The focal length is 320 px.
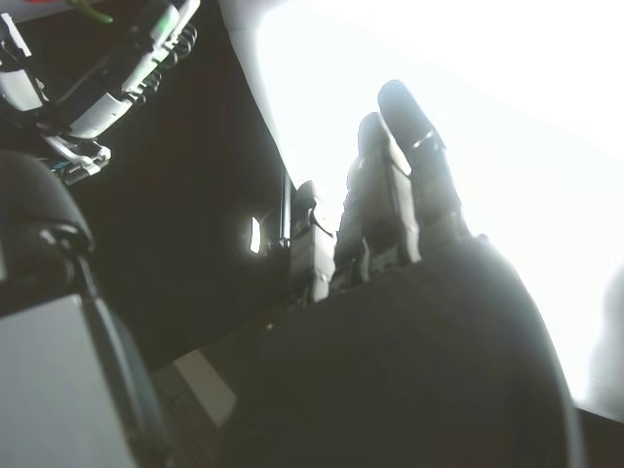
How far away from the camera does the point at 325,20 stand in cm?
43.5

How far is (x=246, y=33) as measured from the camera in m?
0.544

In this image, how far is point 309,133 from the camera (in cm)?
57.2

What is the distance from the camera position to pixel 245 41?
1.821ft

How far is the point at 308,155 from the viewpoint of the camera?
0.610 m

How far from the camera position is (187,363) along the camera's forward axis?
214.4 cm

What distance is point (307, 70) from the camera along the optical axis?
49.8 cm

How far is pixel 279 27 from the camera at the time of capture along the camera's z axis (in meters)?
0.491

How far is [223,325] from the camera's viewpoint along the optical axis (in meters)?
1.147
